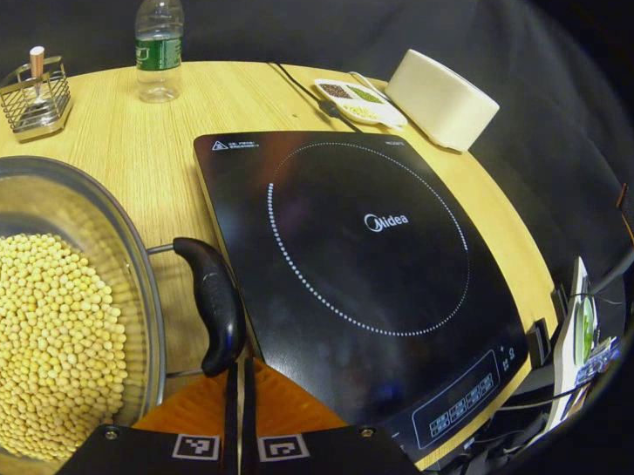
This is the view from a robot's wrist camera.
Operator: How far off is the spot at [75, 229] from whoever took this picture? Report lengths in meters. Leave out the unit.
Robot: 0.144
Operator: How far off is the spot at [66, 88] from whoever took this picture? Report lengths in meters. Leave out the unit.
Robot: 0.205
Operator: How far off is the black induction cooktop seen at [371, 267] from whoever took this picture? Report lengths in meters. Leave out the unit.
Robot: 0.182
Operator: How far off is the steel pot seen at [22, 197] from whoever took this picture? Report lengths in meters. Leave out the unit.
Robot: 0.116
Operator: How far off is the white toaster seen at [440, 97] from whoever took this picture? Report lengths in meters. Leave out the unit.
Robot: 0.389
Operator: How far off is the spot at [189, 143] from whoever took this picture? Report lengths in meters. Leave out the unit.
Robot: 0.262
